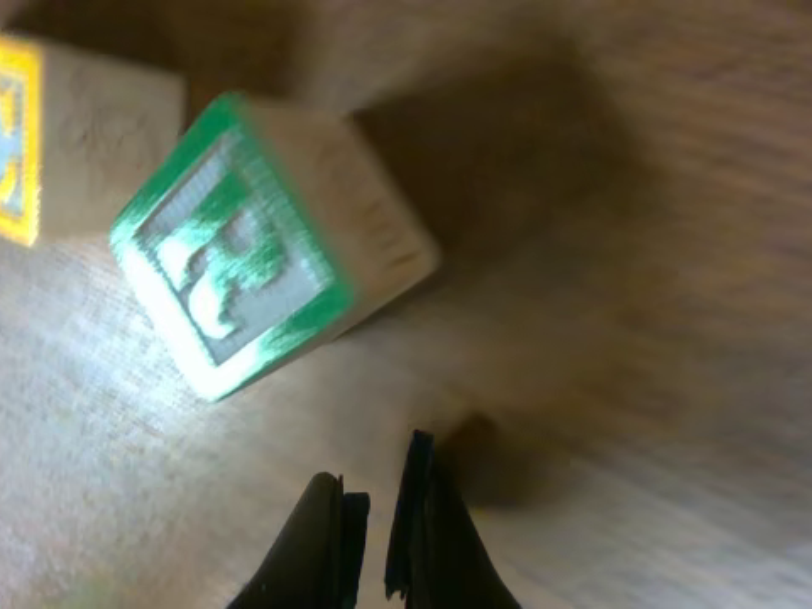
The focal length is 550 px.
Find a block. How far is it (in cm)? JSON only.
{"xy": [269, 239], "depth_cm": 6.8}
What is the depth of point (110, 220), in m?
0.099
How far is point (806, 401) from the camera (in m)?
0.070
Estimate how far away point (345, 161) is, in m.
0.083
